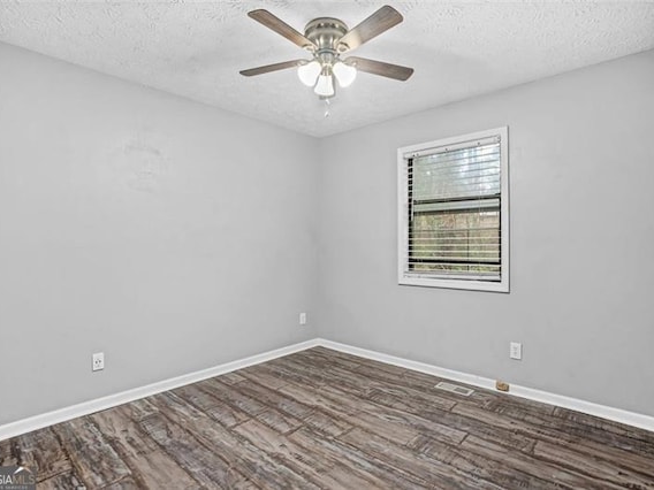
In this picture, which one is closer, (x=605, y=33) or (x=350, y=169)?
(x=605, y=33)

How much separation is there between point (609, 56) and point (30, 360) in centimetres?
436

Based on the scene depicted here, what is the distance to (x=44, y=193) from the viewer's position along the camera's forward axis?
2.64 m

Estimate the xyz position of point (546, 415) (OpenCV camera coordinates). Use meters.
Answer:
(1.54, 1.19, 2.69)

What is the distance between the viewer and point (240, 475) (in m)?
2.08

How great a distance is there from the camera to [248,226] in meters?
3.91

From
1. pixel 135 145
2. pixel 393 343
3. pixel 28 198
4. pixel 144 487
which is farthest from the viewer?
pixel 393 343

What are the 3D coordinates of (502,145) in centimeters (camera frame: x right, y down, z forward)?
(143, -81, 314)

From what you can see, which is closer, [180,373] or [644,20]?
[644,20]

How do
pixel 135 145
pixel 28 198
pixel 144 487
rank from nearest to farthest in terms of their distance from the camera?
pixel 144 487 → pixel 28 198 → pixel 135 145

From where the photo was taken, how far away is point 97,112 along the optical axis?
114 inches

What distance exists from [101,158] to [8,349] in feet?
4.64

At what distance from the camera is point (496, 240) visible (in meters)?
3.25

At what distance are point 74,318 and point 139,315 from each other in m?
0.46

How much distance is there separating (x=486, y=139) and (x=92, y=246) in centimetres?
321

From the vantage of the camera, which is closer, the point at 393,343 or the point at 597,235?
the point at 597,235

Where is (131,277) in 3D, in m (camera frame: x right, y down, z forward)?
(-1.53, 0.26, 3.07)

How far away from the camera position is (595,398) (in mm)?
2698

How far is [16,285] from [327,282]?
283cm

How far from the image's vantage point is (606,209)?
2.66 meters

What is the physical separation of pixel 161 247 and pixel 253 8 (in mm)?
1998

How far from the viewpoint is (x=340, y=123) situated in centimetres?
408

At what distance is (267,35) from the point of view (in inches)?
92.9
